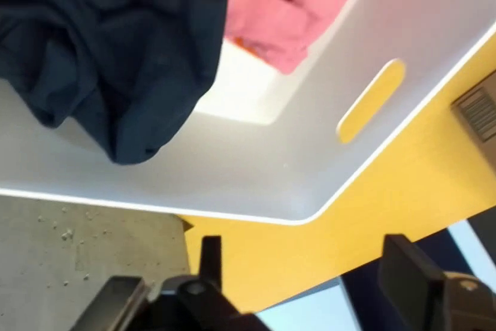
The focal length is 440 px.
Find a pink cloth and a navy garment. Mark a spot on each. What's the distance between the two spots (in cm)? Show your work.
Pink cloth: pixel (275, 25), depth ≈ 38.7 cm
Navy garment: pixel (108, 61), depth ≈ 37.1 cm
Gap across the image ≈ 14.8 cm
Depth gap = 38.7 − 37.1 = 1.6 cm
Straight-line distance = √(gap across the image² + depth gap²) = √(14.8² + 1.6²) = 14.9 cm
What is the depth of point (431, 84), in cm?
37.6
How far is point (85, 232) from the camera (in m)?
0.53
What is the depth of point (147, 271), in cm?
58.8
